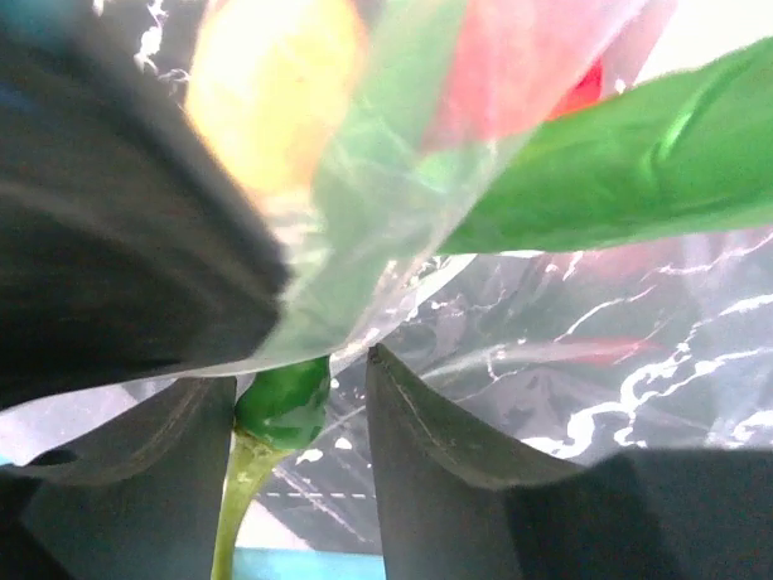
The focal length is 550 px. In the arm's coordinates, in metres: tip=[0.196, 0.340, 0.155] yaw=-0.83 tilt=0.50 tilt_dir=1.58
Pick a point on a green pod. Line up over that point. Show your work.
Green pod: at (280, 404)
Where the gripper would land: (299, 353)
Offset right in the image ≈ 0.004 m
Offset up in the image ≈ 0.003 m
Image right, in the arm's axes = (cos(yaw), sin(yaw)) = (cos(-0.83), sin(-0.83)) = (0.675, -0.738)
Image up, in the arm's axes = (-sin(yaw), cos(yaw)) = (0.738, 0.675)
Move = offset right × image right + offset up × image up = 0.004 × (0.675, -0.738) + 0.003 × (0.738, 0.675) = (0.005, -0.001) m
Goal = tip + move = (0.196, 0.340) + (0.005, -0.001) = (0.201, 0.339) m
Distance to move = √(0.005² + (-0.001)²) = 0.005 m
Lined up to begin with (within 0.02 m)? 0.005 < 0.02, so yes
